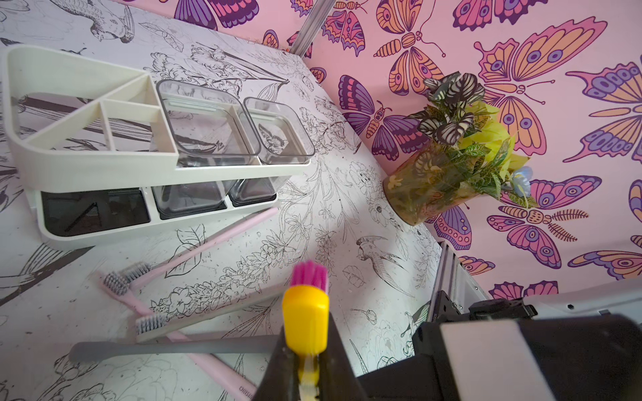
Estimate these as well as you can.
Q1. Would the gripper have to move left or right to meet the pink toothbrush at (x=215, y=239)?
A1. left

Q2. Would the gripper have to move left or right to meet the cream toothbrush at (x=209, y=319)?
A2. left

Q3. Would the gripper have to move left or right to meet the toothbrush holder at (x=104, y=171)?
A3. left

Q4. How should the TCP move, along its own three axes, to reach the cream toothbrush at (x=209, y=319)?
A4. left 9.3cm, down 10.0cm, forward 7.5cm

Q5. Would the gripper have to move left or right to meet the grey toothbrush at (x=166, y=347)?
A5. left

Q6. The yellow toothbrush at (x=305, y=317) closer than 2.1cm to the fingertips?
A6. no

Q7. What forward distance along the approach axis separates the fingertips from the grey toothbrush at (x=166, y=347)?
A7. 4.9cm

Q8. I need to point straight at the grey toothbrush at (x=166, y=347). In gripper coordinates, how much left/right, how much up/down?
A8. left 11.6cm, down 9.6cm

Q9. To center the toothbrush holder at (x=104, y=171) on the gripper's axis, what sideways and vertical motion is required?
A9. left 12.3cm, up 4.0cm

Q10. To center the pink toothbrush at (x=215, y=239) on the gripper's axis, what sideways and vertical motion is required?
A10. left 10.4cm, down 6.2cm

